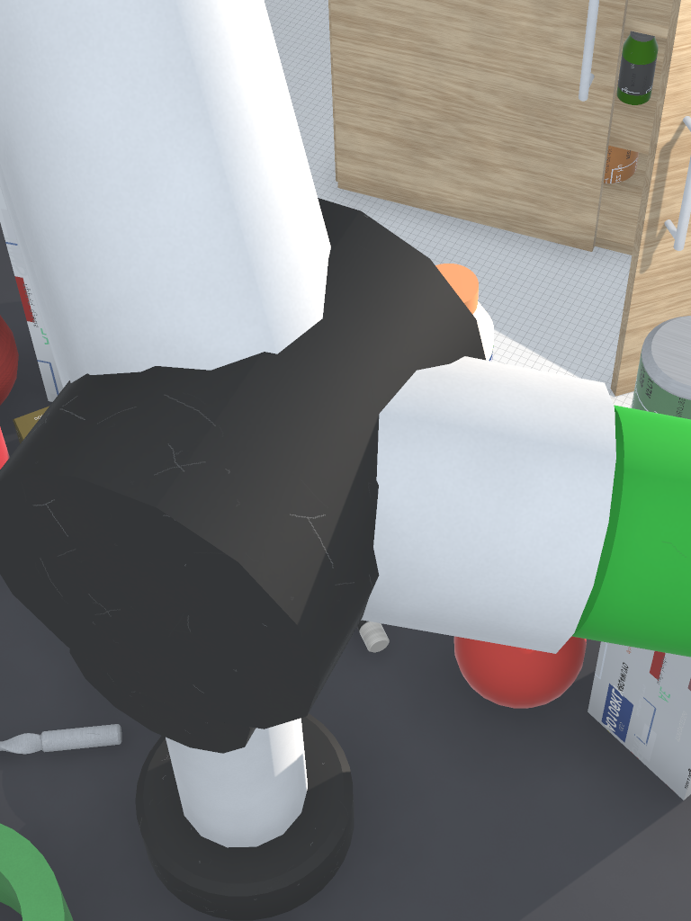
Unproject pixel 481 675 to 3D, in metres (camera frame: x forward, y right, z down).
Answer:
(0.743, 0.064, 0.101)

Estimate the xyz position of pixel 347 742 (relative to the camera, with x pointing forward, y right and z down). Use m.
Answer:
(0.765, 0.001, 0.137)

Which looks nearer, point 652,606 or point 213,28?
point 213,28

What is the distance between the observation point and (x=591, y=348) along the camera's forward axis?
1.976m

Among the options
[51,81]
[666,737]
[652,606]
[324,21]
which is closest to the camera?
[51,81]

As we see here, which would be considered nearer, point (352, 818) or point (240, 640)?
point (240, 640)

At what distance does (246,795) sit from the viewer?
0.656m

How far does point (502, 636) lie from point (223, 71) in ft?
0.405

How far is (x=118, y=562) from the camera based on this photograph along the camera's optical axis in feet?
0.962

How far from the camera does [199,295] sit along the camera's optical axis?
28.8cm

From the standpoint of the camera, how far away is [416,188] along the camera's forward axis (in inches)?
83.14

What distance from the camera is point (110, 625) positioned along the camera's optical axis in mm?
315

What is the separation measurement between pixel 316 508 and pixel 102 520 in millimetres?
39

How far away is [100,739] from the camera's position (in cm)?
76.0

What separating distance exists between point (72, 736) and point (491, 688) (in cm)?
20.2

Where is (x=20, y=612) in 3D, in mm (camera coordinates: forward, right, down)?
(817, -168, 78)

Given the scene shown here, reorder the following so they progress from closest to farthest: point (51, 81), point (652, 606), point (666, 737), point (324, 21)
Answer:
point (51, 81), point (652, 606), point (666, 737), point (324, 21)

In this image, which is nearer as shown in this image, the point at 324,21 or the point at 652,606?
the point at 652,606

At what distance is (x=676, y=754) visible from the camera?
721mm

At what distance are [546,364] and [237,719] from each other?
1672 mm

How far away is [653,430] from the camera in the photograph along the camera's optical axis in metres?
0.318

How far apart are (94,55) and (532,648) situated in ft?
0.474

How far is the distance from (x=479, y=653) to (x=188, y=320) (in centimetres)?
47.5
